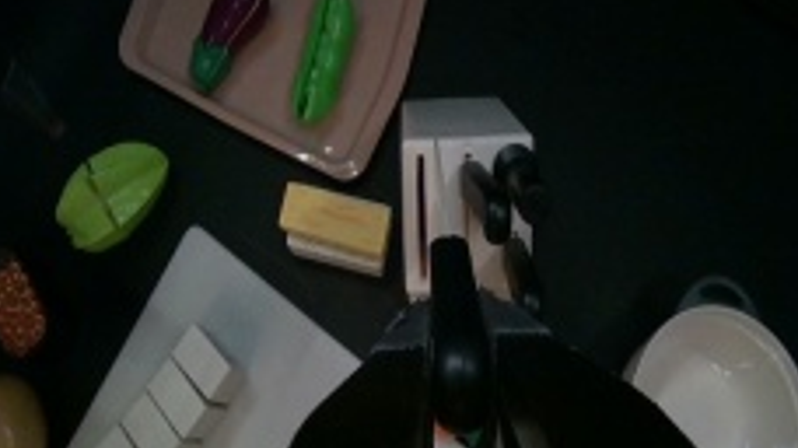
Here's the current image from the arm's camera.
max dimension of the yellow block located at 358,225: 0.078 meters
